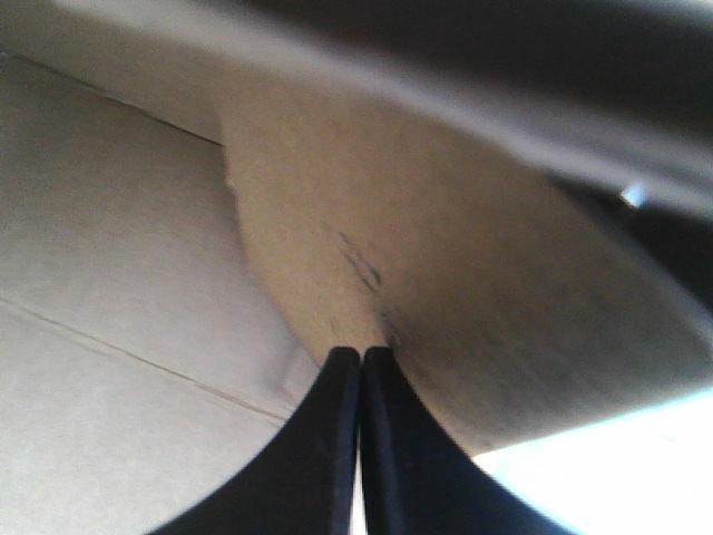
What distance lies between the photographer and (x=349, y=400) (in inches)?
3.70

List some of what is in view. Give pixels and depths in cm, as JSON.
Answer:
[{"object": "box floor", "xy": [113, 280], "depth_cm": 25.4}]

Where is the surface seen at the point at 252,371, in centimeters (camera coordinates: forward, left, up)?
(24.4, 4.5, -5.8)

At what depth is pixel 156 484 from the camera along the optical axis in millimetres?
228

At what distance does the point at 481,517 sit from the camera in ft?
0.206

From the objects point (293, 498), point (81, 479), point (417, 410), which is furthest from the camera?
point (81, 479)

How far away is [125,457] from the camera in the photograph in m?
0.231

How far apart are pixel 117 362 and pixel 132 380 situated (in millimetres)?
10

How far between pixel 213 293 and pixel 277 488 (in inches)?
7.59

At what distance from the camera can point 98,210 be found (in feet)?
0.865

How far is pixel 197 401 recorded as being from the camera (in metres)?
0.240

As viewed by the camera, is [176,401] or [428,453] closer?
[428,453]

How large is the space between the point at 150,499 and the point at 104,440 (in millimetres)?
32

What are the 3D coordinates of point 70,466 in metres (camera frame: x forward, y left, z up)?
(0.229, 0.117, -0.093)

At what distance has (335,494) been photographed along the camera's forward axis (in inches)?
2.66

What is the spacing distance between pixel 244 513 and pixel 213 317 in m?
0.195

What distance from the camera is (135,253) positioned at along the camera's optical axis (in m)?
0.258

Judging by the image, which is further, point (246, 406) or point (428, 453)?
point (246, 406)
